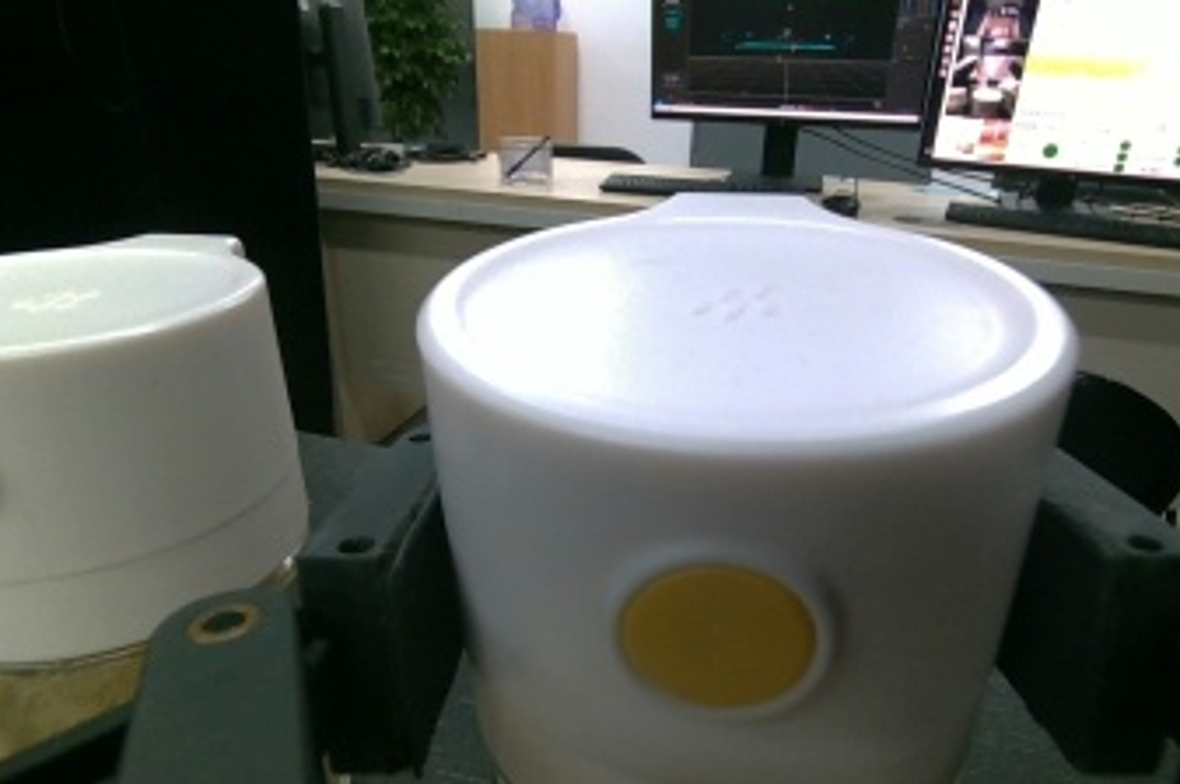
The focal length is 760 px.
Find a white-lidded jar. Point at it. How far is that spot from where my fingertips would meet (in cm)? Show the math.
Where the fingertips would meet: pixel (705, 461), depth ≈ 11.2 cm
White-lidded jar: pixel (747, 379), depth ≈ 6.0 cm
Forward = object depth - fingertip depth = 6.0 - 11.2 = -5.2 cm
Right of the fingertips ≈ -0.1 cm
Down from the fingertips ≈ -0.9 cm
Distance = sqrt(forward^2 + right^2 + down^2) = sqrt((-5.2)^2 + (-0.1)^2 + (-0.9)^2) = 5.3 cm
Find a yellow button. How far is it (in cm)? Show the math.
Location: (716, 631)
Edges: (621, 635), (814, 635)
Apparent size = 814 - 621 = 193 px
True size ≈ 1.5 cm
Distance from the camera = focal length * true size / apparent size = 760 * 1.5 / 193 = 5.9 cm
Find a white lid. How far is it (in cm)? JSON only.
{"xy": [667, 323], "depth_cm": 6.8}
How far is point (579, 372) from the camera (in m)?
0.06
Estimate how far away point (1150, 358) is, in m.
1.34
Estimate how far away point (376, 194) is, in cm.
158.9
